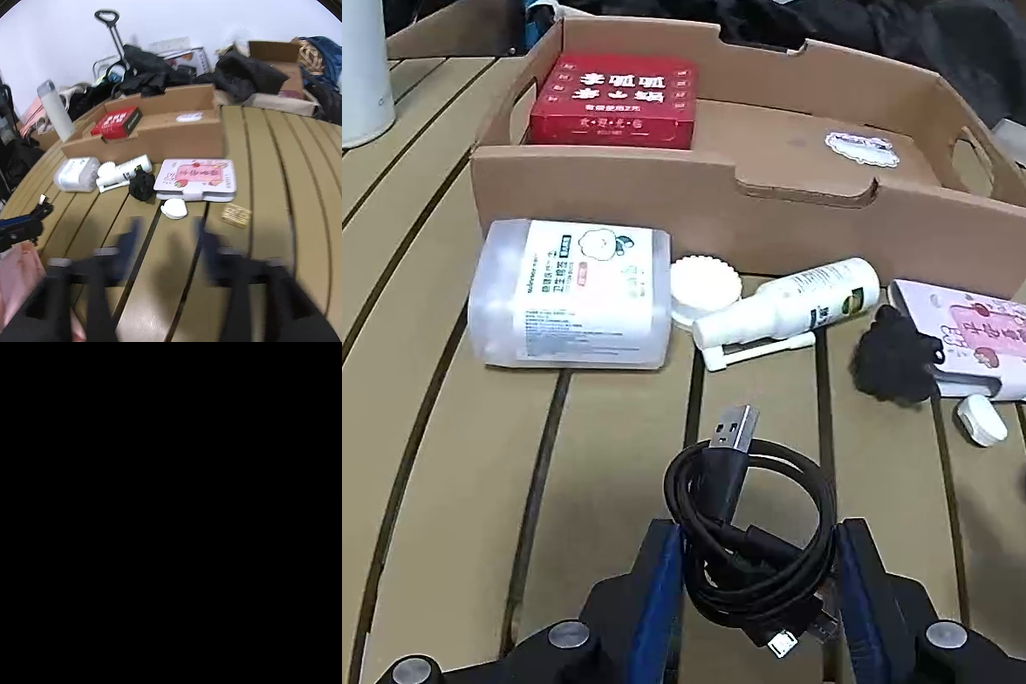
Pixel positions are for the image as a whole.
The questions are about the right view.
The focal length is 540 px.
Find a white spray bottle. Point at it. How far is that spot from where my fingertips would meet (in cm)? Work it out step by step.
Where the fingertips would meet: at (754, 537), depth ≈ 13.1 cm
White spray bottle: at (796, 305), depth ≈ 24.4 cm
Ahead = object depth − fingertip depth = 24.4 − 13.1 = 11.3 cm
Right of the fingertips ≈ 2.0 cm
Down from the fingertips ≈ -7.6 cm
Straight-line distance = √(ahead² + right² + down²) = √(11.3² + 2.0² + (-7.6)²) = 13.8 cm
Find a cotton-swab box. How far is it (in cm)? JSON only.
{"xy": [573, 297], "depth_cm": 19.5}
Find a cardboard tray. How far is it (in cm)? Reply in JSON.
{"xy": [761, 200], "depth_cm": 24.0}
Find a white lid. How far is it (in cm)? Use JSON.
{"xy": [705, 284], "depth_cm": 24.8}
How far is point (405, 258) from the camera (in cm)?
24.1
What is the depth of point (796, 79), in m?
0.374
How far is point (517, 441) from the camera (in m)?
0.203
